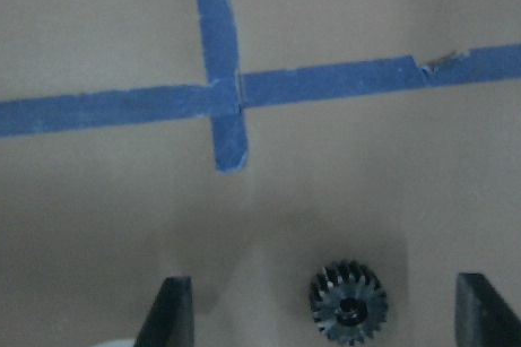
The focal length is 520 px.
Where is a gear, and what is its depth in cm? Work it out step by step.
Location: (347, 296)
Edge pixels: (329, 265), (365, 337)
Span in pixels = sqrt((365 - 329)**2 + (337 - 265)**2) = 80 px
Physical span ~ 2.3 cm
Depth = focal length * physical span / span in pixels = 520 * 2.3 / 80 = 14.9 cm
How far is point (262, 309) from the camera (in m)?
0.158
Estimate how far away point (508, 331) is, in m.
0.117
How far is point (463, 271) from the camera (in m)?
0.161
